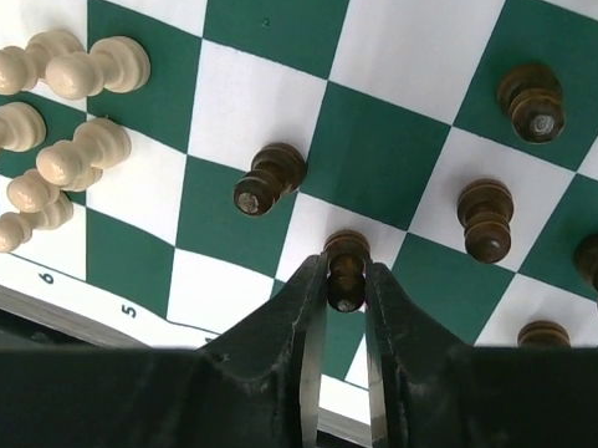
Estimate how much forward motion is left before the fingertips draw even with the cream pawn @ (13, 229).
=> 1.3 cm.
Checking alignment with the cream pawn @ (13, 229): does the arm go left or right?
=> Left.
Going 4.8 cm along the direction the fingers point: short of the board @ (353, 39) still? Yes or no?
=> No.
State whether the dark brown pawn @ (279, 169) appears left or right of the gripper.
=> Left.
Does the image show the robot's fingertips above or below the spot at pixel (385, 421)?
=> Above.
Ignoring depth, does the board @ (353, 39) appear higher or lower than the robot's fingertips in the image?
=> Higher.
